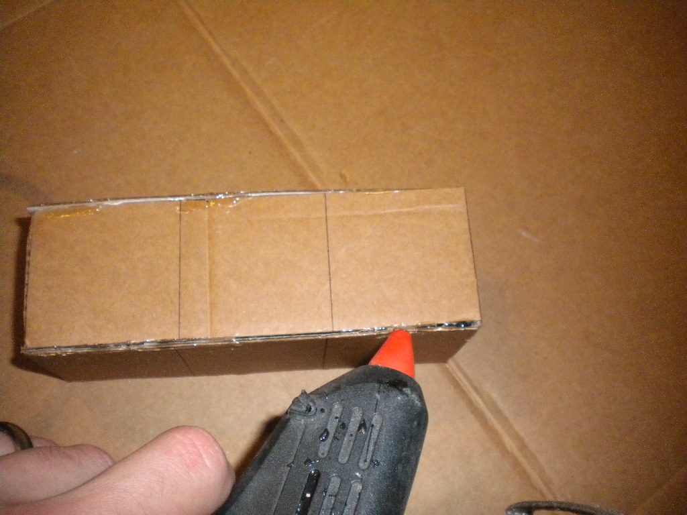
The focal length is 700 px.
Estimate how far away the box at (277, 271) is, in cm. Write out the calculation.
Opposite edges: (25, 294), (474, 271)
Real span ~ 17.9 cm
Span in pixels = sqrt((474 - 25)**2 + (294 - 271)**2) = 450 px
Distance from the camera = focal length * real span / span in pixels = 700 * 17.9 / 450 = 27.8 cm
